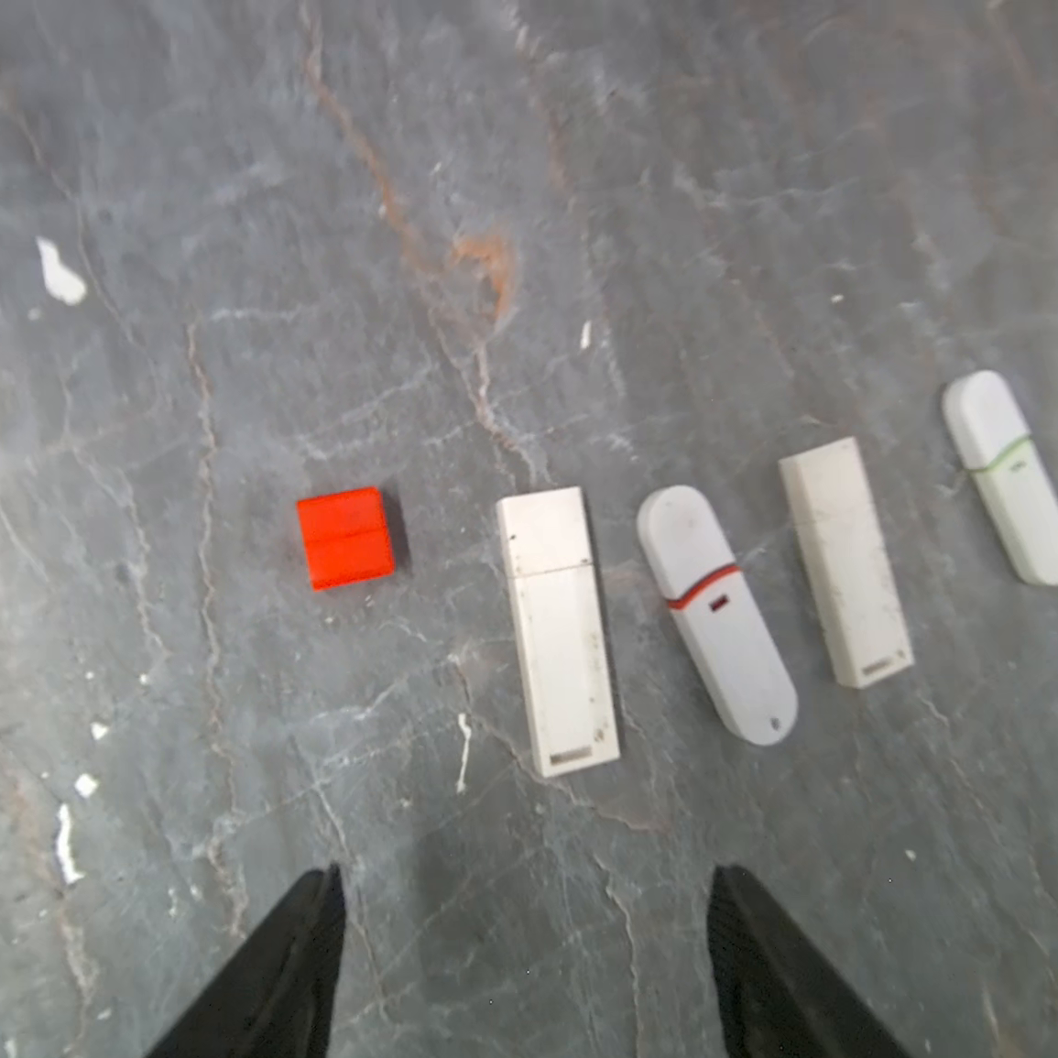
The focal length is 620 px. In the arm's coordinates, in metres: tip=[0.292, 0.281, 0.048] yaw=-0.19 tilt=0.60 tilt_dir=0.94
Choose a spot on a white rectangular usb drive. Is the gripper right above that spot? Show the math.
White rectangular usb drive: at (547, 551)
Where the gripper would land: (480, 811)
Gap right in the picture ≈ 0.012 m
Gap up in the picture ≈ 0.051 m
Picture right, in the arm's axes = (cos(yaw), sin(yaw)) = (cos(-0.19), sin(-0.19)) = (0.982, -0.189)
Picture up, in the arm's axes = (-sin(yaw), cos(yaw)) = (0.189, 0.982)
Move = gap right · picture right + gap up · picture up = 0.012 · (0.982, -0.189) + 0.051 · (0.189, 0.982) = (0.021, 0.048) m
Target = tip + move = (0.292, 0.281) + (0.021, 0.048) = (0.313, 0.329) m
Length of the move = √(0.021² + 0.048²) = 0.052 m
Lined up (within 0.02 m)? 0.052 ≥ 0.02, so no
